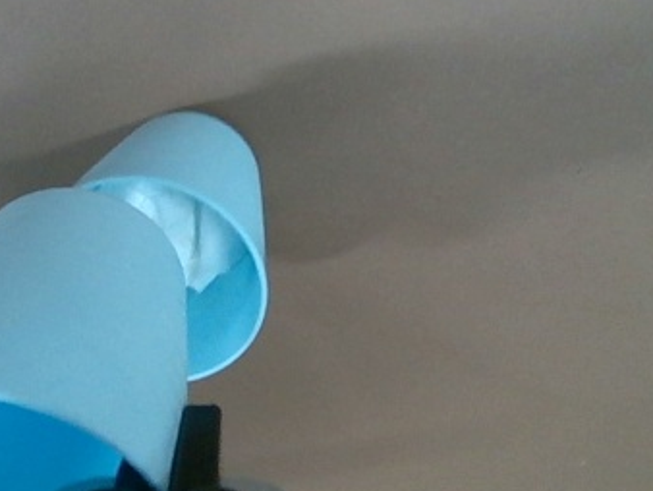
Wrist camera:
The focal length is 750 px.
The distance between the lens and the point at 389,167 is 296 mm.
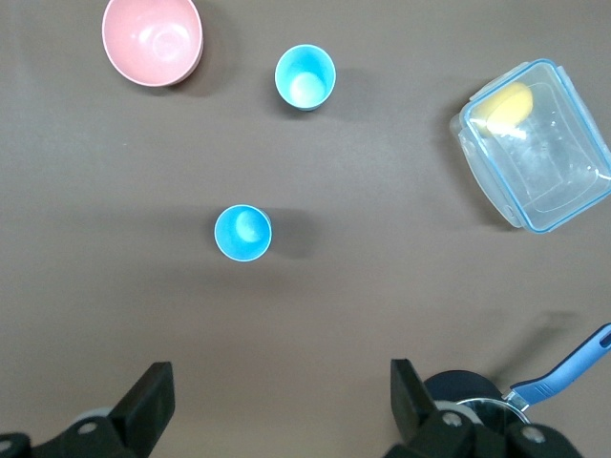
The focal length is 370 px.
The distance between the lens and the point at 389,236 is 567 mm.
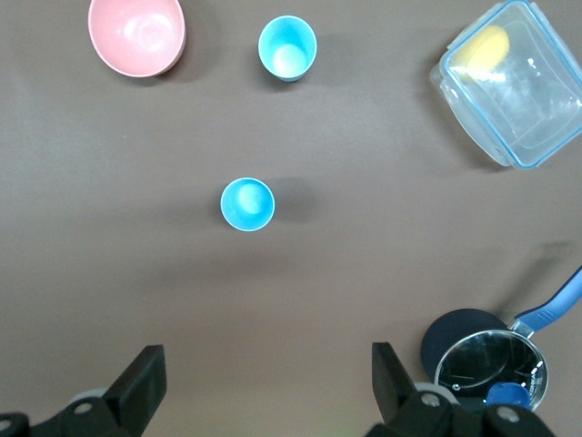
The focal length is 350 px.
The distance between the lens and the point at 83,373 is 651 mm.
